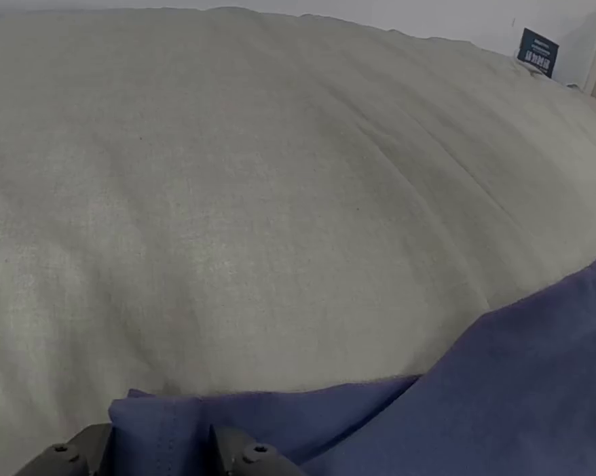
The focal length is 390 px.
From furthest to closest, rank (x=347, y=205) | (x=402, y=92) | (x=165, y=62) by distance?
(x=402, y=92) → (x=165, y=62) → (x=347, y=205)

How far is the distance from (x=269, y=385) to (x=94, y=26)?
0.500m

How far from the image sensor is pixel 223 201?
0.169m

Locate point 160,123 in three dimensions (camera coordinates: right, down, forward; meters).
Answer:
(-0.078, -0.070, 0.213)

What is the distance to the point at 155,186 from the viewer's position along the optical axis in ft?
0.546

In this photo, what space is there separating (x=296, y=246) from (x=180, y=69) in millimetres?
218

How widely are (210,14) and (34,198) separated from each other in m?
0.520

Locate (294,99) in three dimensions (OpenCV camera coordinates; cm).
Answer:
(0.2, -10.2, 28.0)

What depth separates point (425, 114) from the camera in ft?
1.080

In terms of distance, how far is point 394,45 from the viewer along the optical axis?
57.9 centimetres

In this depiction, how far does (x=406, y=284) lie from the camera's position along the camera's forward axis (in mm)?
160

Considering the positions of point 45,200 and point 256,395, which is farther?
point 45,200

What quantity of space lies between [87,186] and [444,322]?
6.50 inches

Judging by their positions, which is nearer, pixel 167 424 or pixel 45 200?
pixel 167 424

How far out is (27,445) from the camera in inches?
2.92

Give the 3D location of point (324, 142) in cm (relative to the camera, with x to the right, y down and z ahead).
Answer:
(1.8, -5.8, 23.6)

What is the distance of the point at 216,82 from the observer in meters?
0.279

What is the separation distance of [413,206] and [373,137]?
0.072 m

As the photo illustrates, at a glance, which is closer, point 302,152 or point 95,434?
point 95,434

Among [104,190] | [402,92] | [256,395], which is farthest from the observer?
[402,92]

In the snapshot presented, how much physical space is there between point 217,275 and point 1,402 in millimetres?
85

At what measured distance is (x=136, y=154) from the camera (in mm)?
183

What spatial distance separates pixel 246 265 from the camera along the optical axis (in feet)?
0.473
